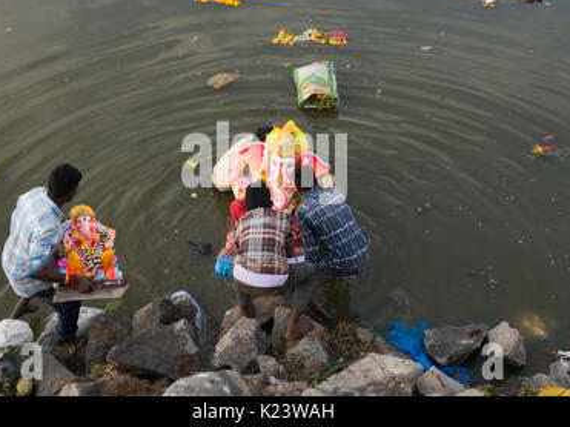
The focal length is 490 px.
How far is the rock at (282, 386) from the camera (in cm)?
372.9
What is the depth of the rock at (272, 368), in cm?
416.2
